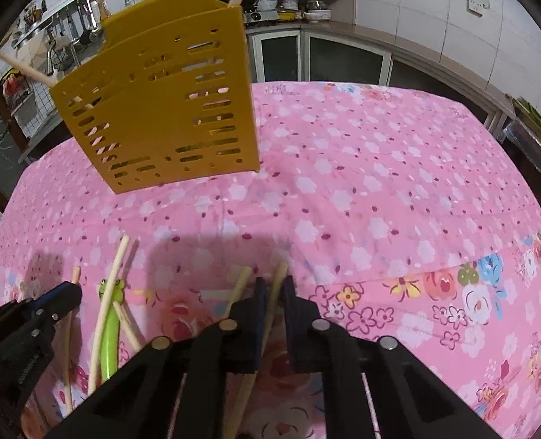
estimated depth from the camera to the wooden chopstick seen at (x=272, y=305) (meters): 0.116
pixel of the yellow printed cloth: not in this picture
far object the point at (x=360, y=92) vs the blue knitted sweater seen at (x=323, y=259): blue knitted sweater not found
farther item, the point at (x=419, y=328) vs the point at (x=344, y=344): point at (x=419, y=328)
